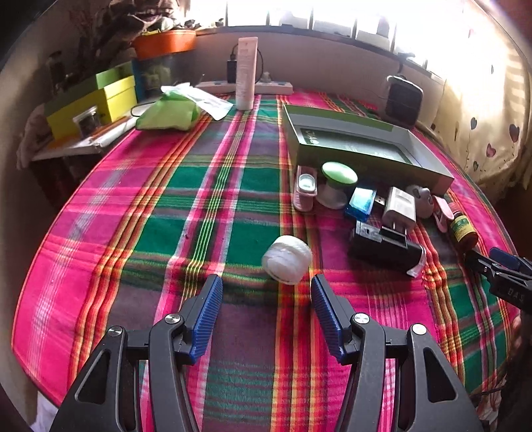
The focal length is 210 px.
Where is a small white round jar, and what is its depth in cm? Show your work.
Location: (287, 263)
Edges: (274, 279), (301, 240)
Size in the image = sqrt((301 - 274)**2 + (279 - 240)**2) = 47 px
Actual size ~ 2.7 cm
Depth = focal length * actual size / size in the image = 210 * 2.7 / 47 = 12.1 cm
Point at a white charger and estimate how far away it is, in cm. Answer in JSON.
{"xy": [401, 207], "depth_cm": 15.9}
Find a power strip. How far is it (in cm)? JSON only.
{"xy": [266, 86], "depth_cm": 43.5}
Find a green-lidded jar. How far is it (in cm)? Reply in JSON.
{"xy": [337, 184], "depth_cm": 16.1}
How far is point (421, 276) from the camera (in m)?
0.13
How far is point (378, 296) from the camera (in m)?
0.12
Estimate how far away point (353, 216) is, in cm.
16.4
